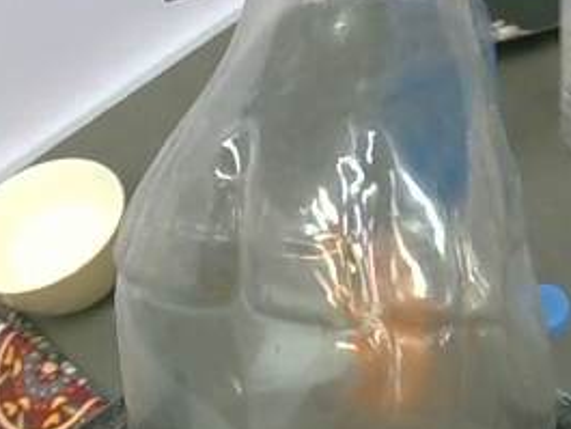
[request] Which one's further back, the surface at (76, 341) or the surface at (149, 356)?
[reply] The surface at (76, 341).
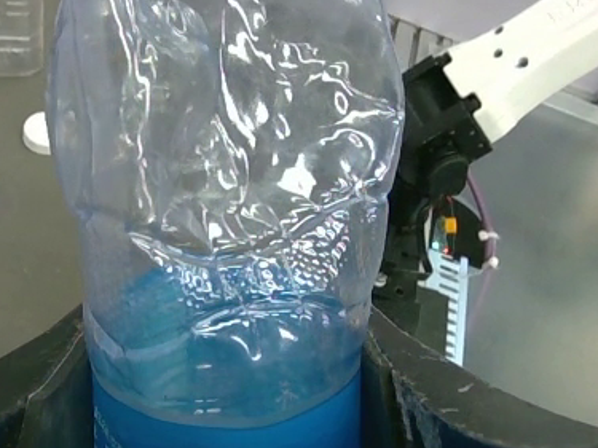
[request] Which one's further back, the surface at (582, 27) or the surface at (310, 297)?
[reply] The surface at (582, 27).
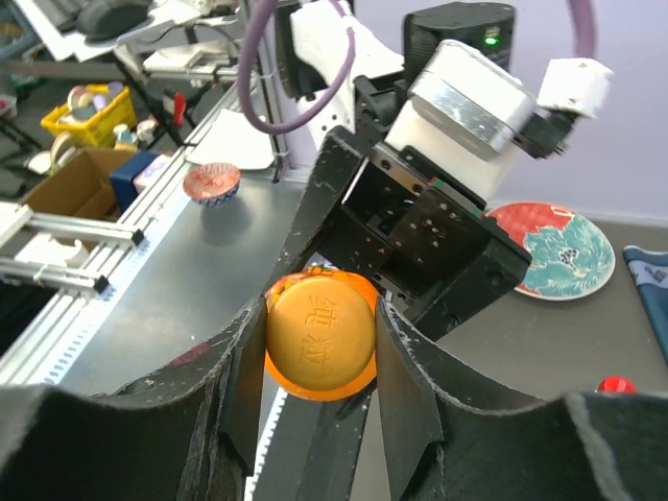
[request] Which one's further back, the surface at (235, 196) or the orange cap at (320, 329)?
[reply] The surface at (235, 196).
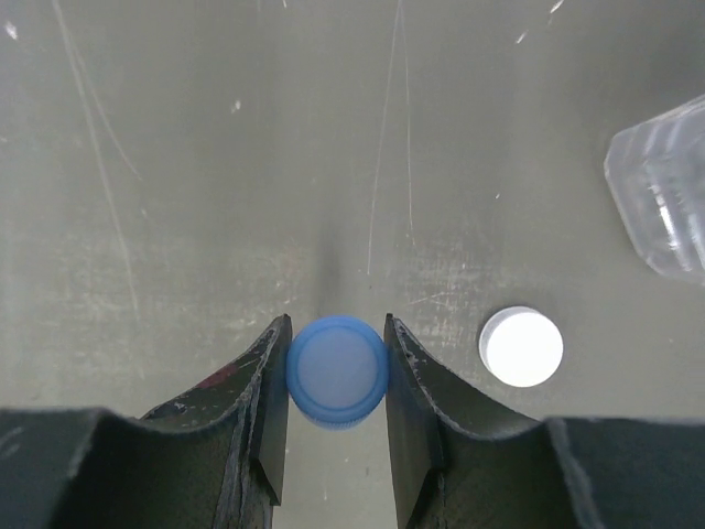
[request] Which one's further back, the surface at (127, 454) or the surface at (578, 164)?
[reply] The surface at (578, 164).
